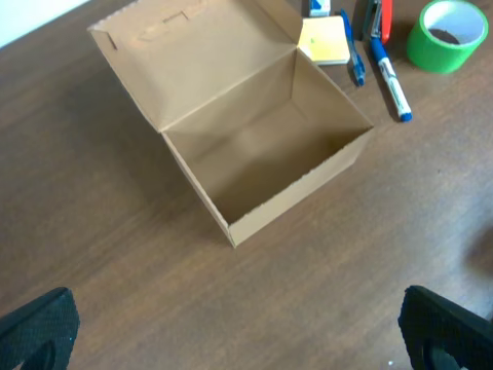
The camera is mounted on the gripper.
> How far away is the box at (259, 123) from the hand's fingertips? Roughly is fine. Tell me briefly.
roughly 40 cm
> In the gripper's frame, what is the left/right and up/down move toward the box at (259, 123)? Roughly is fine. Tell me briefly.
Move 2 cm to the right and 6 cm down.
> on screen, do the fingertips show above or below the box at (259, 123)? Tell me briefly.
The fingertips appear below the box at (259, 123) in the image.
